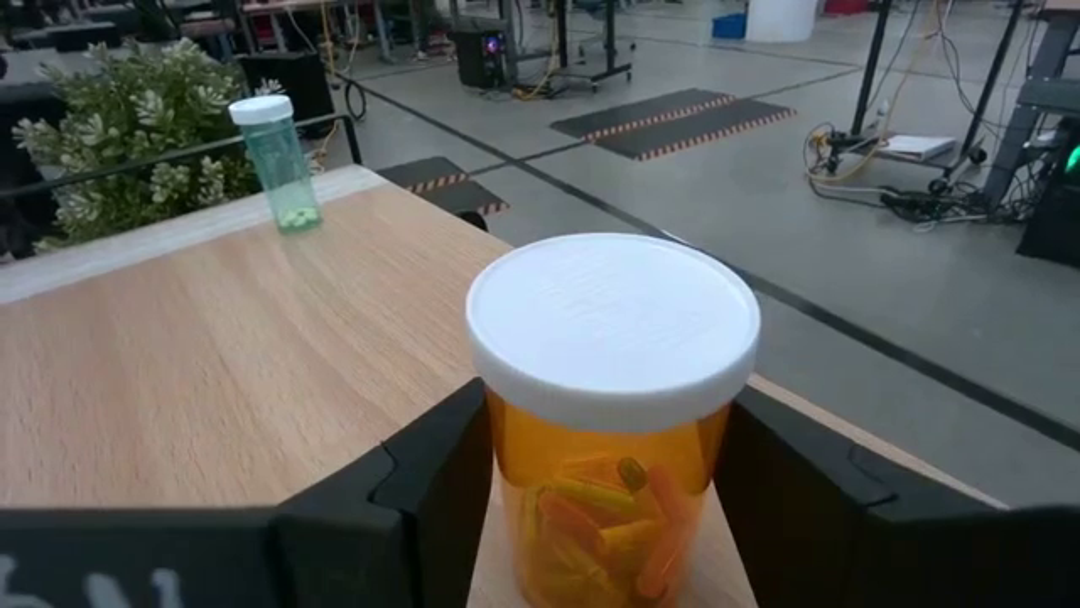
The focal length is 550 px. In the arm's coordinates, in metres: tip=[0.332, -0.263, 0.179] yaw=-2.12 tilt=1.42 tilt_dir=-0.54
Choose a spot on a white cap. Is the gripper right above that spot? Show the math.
White cap: at (611, 321)
Spot straight below the gripper: (602, 405)
Gap right in the image ≈ 0.001 m
Gap up in the image ≈ -0.011 m, after correcting for the viewing angle (in raw pixels, the point is above the landing spot)
Image right, in the arm's axes = (cos(yaw), sin(yaw)) = (cos(-2.12), sin(-2.12)) = (-0.522, -0.853)
Image up, in the arm's axes = (-sin(yaw), cos(yaw)) = (0.853, -0.522)
Move = gap right × image right + gap up × image up = 0.001 × (-0.522, -0.853) + (-0.011) × (0.853, -0.522) = (-0.010, 0.005) m
New position = tip + move = (0.332, -0.263) + (-0.010, 0.005) = (0.322, -0.258) m
Distance to move = √((-0.010)² + 0.005²) = 0.011 m
Lined up (within 0.02 m)? 0.011 < 0.02, so yes
